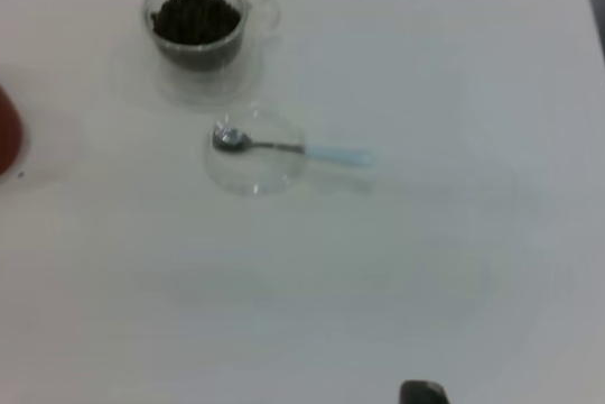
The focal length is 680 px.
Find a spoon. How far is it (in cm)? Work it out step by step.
Location: (229, 139)
Opposite edges: (211, 136), (371, 165)
Span in pixels = √((371 − 211)² + (165 − 136)²) = 163 px
Real span ≈ 13.7 cm
Depth = focal length × real span ÷ span in pixels = 680 × 13.7 ÷ 163 = 57.2 cm
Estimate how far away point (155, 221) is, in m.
0.545
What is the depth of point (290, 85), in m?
0.611
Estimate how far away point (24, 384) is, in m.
0.486
